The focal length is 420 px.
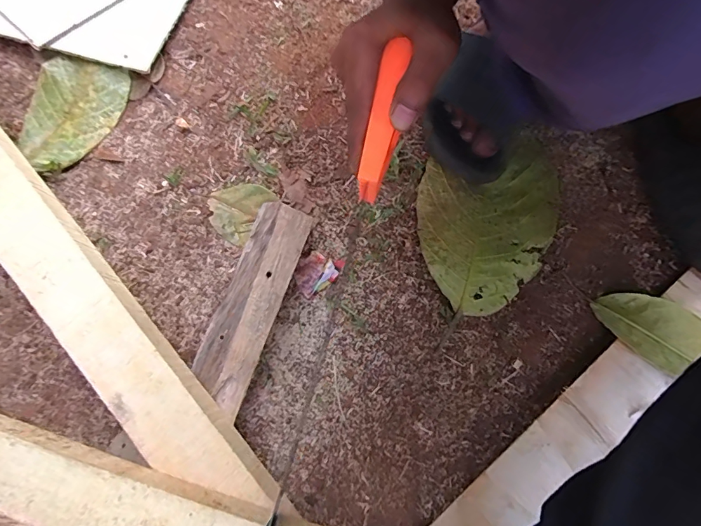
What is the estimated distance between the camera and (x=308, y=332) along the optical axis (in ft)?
1.380

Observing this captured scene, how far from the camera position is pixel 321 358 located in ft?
1.360

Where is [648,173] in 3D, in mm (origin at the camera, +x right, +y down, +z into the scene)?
(332, -100, 463)

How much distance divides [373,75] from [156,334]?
27.4 cm

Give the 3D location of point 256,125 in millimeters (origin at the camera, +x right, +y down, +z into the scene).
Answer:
(-108, -158, 479)

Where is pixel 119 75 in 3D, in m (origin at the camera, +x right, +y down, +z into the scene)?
(-0.267, -0.217, 0.481)

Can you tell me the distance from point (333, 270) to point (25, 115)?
39.6 centimetres

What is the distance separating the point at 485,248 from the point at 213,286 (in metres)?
0.286

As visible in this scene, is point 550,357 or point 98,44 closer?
point 550,357

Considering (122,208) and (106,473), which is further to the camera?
(122,208)

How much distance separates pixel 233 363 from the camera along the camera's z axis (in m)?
0.370

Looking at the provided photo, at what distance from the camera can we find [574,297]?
438 mm

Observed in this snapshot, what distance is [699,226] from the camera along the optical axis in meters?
0.416

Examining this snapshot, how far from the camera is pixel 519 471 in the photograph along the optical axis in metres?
0.363

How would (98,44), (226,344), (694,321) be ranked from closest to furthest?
(226,344)
(694,321)
(98,44)

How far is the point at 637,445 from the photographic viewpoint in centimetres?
21.3

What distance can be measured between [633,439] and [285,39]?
1.726ft

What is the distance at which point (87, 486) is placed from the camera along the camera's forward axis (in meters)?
0.284

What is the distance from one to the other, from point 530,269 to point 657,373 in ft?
0.482

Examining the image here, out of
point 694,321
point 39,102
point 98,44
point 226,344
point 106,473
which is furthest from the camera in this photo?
point 98,44

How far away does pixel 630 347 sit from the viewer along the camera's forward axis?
15.96 inches

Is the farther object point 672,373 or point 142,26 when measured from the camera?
point 142,26

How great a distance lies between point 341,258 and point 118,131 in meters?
0.294
